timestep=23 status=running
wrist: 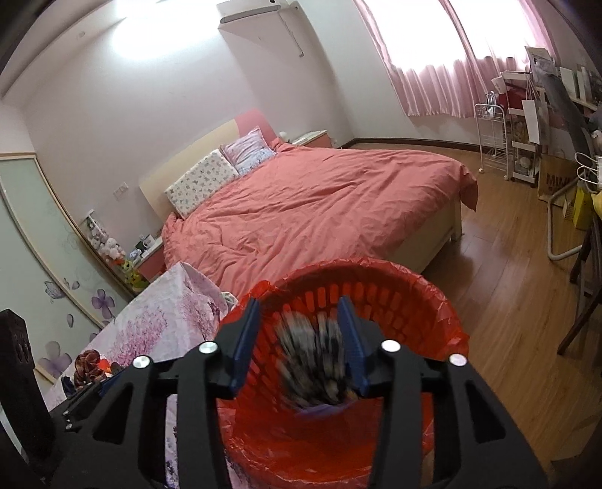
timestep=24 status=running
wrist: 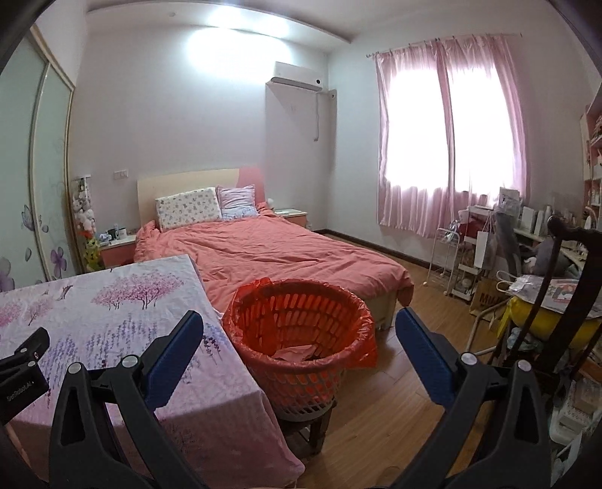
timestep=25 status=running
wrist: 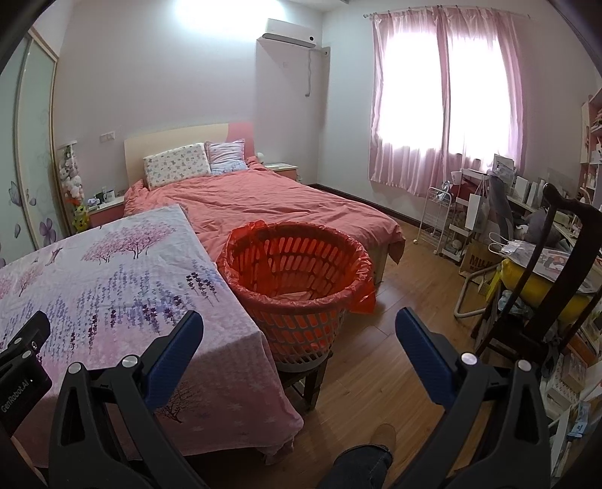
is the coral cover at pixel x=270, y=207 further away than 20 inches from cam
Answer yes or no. yes
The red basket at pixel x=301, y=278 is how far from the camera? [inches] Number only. 22.8
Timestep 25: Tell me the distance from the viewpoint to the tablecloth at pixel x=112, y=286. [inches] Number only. 11.5
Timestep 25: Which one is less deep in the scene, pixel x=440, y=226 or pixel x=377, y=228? pixel x=377, y=228
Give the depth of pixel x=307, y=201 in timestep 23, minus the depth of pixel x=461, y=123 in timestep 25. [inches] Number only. -19.7
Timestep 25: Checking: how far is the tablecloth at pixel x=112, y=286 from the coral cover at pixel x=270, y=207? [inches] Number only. 43.3
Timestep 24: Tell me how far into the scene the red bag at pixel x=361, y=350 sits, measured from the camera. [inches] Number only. 13.1
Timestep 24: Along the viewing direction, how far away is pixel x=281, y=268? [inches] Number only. 48.3
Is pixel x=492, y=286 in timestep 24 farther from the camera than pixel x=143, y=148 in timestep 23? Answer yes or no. no
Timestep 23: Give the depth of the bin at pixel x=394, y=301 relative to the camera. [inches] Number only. 9.3
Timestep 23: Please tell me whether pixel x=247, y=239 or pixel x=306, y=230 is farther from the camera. pixel x=247, y=239
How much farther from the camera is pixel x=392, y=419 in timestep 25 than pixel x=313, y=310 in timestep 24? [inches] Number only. 4.8
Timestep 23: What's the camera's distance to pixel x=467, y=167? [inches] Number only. 58.1
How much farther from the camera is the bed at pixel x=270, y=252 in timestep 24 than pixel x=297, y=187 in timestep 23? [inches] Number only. 8.6
